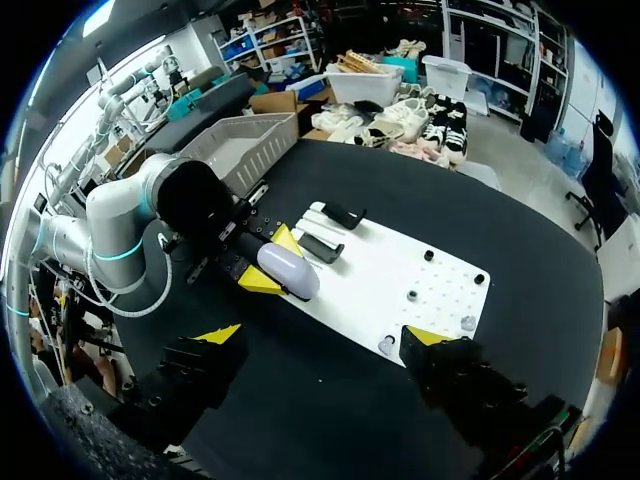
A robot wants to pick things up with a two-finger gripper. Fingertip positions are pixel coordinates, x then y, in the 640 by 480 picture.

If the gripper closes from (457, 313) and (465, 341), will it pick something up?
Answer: Yes

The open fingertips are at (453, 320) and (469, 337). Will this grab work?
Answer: Yes

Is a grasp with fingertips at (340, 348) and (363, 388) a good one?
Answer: No

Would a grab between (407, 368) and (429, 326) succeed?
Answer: No

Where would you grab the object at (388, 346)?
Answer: [[368, 345], [399, 348]]

